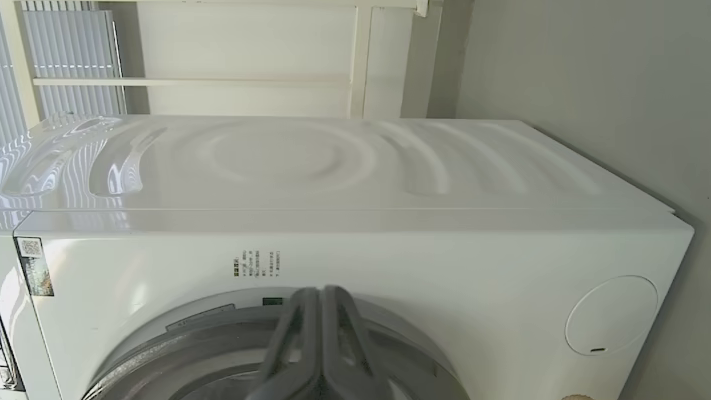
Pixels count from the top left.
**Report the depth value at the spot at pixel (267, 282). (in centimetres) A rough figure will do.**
Roughly 43 centimetres.

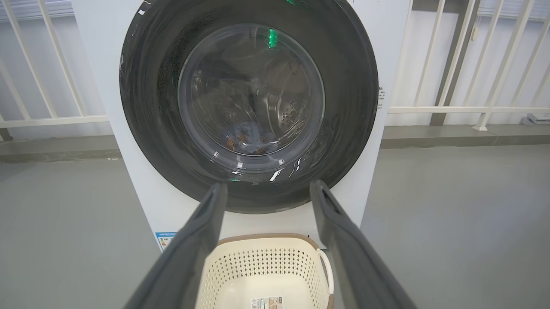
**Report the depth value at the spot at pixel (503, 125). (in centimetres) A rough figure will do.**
Roughly 138 centimetres.

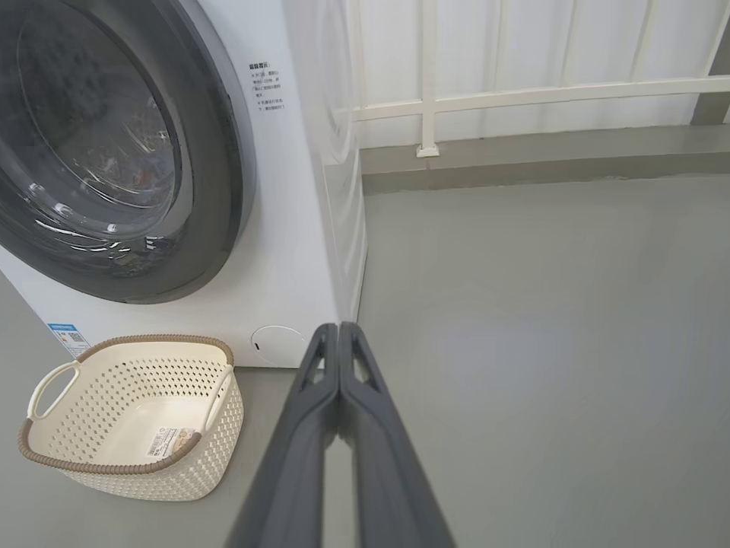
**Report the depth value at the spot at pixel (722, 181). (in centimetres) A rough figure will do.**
Roughly 103 centimetres.

